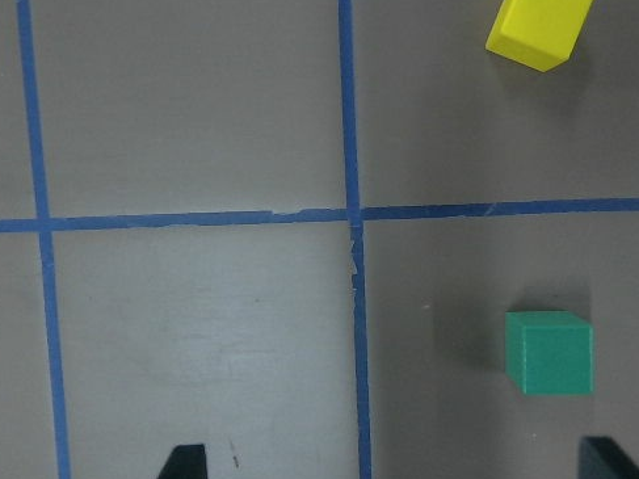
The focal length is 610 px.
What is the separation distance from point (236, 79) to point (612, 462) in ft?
1.29

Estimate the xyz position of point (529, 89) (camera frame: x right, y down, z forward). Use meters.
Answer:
(0.158, -0.113, 0.450)

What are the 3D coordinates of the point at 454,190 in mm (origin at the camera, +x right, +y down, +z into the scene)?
(104, -37, 461)

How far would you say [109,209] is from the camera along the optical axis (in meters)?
0.48

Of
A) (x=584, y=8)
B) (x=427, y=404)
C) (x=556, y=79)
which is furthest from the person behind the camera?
(x=427, y=404)

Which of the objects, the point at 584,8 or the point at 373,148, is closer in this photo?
the point at 584,8

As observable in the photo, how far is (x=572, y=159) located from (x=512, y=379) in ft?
0.57

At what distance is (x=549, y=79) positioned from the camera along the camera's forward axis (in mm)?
448

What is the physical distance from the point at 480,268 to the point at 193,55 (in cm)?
27.3

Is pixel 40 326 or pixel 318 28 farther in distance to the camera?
pixel 40 326

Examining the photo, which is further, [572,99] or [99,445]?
[99,445]

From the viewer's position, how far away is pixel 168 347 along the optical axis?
1.595 feet

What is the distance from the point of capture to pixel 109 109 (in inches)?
18.50

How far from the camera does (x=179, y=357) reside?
1.596 ft

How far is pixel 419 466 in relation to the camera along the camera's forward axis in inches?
19.07

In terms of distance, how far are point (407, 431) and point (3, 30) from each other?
43.9 cm

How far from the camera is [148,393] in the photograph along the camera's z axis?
1.610ft

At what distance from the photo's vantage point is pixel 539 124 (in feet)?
1.48

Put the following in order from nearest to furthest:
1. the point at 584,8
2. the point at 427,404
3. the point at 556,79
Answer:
the point at 584,8 → the point at 556,79 → the point at 427,404

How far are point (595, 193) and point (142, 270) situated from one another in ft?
1.16

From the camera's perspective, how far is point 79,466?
0.50 metres

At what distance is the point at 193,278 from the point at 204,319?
33 mm

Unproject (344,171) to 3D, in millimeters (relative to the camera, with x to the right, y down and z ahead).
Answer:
(19, -52, 464)
